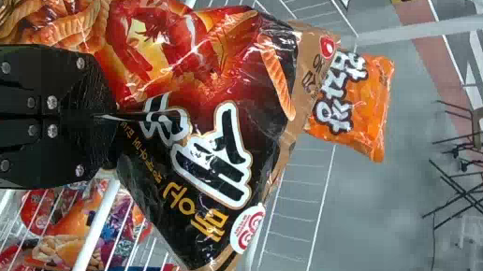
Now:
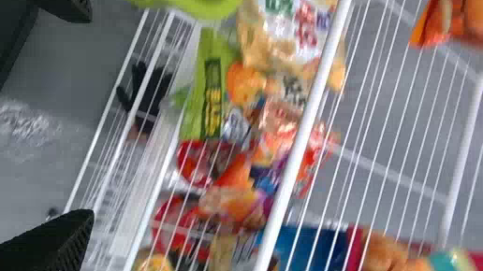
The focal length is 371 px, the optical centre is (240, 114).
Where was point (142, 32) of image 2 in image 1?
hidden
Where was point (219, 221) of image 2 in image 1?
[55, 268]
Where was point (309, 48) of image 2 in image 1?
hidden
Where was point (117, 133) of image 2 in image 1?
out of view
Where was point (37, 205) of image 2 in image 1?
out of view
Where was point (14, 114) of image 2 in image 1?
out of view
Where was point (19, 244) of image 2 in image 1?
out of view
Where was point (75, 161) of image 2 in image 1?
out of view
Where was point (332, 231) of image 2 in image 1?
[156, 270]
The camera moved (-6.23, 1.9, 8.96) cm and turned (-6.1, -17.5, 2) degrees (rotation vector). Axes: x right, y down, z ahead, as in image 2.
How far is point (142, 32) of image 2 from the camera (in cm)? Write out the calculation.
Match in image 1: hidden, so can't triangulate
Estimated depth ~ 117.9 cm
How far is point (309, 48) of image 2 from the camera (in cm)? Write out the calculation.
Match in image 1: hidden, so can't triangulate
Estimated depth ~ 56.2 cm
